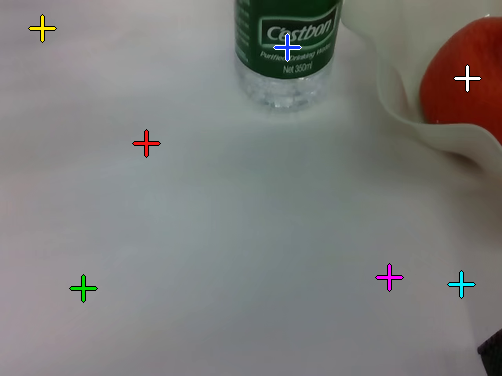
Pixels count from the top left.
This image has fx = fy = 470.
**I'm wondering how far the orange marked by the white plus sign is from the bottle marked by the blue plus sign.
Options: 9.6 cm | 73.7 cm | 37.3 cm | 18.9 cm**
9.6 cm

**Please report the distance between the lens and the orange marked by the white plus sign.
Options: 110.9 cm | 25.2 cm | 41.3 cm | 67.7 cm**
25.2 cm

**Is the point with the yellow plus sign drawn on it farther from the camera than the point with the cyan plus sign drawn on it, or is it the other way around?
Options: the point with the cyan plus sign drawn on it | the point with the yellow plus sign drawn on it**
the point with the yellow plus sign drawn on it

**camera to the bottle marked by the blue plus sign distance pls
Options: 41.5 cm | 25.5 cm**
25.5 cm

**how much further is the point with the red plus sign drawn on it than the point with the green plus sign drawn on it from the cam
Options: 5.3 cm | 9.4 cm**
5.3 cm

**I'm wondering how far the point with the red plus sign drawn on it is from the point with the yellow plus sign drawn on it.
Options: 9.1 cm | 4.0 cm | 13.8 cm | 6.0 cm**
13.8 cm

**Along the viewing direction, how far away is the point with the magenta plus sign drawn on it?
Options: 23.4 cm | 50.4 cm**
23.4 cm

